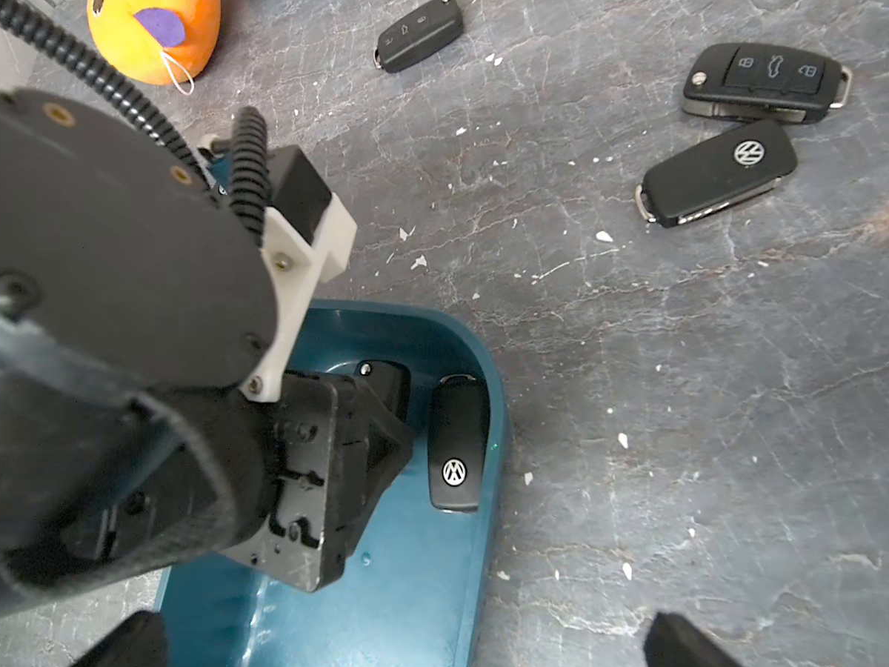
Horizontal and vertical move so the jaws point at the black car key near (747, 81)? right: 0.166 m; up: 0.089 m
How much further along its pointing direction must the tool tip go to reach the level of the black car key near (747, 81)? 0.219 m
